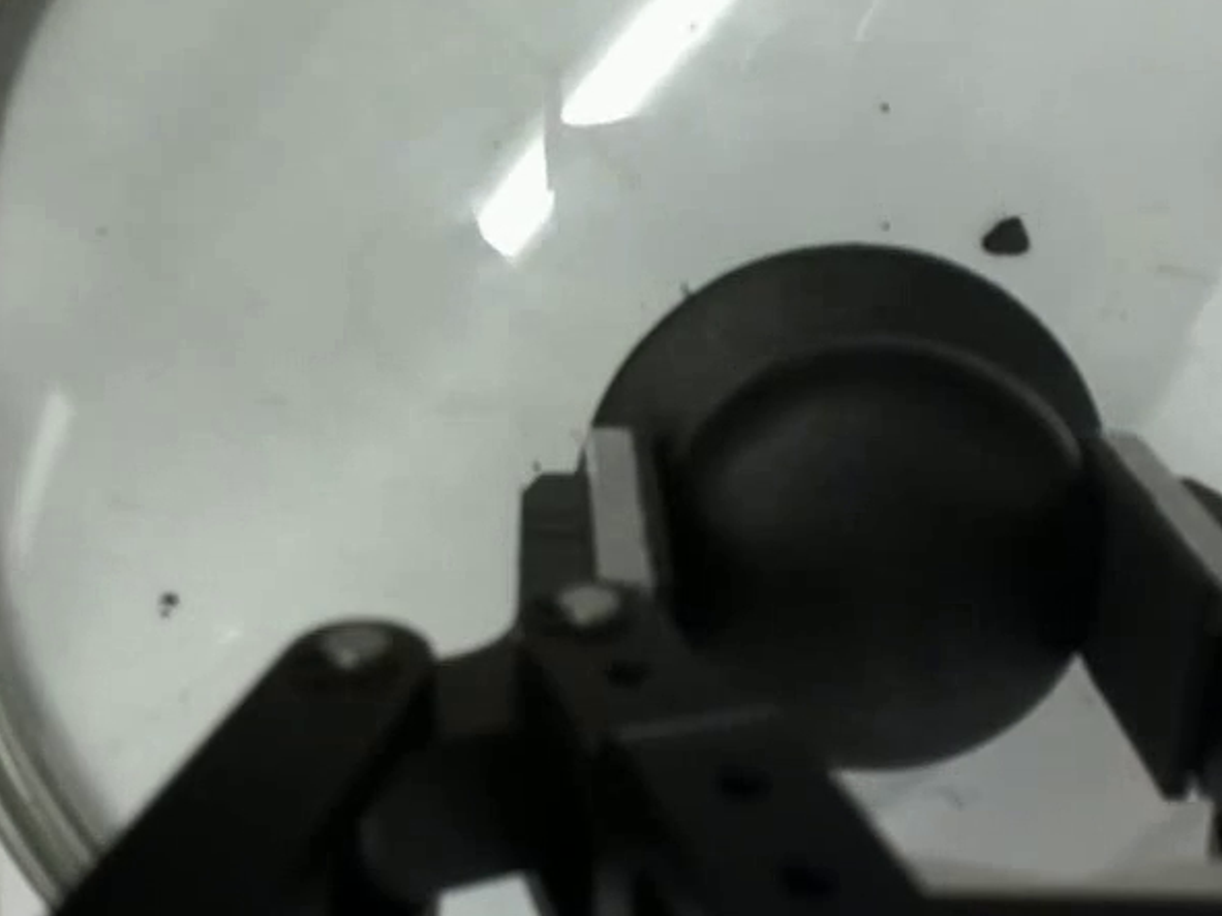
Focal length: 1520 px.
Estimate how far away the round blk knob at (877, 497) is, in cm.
15.2
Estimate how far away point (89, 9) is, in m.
0.203
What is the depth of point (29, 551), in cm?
22.0
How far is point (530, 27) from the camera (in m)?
0.198
